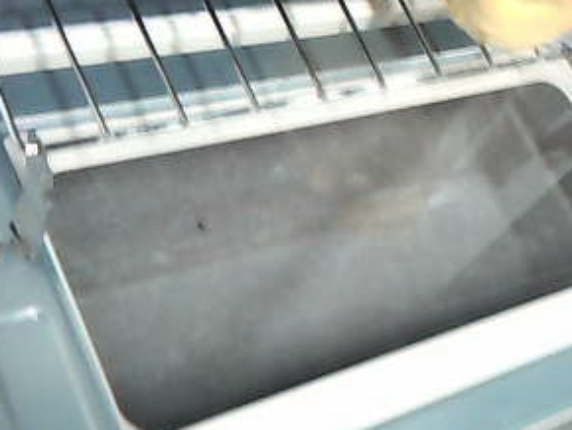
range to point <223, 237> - 33.0 centimeters
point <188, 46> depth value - 32.3 centimeters
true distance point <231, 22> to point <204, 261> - 8.5 centimeters
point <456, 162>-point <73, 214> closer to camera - point <73, 214>
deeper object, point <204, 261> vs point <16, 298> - point <204, 261>
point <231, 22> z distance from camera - 32.7 centimeters
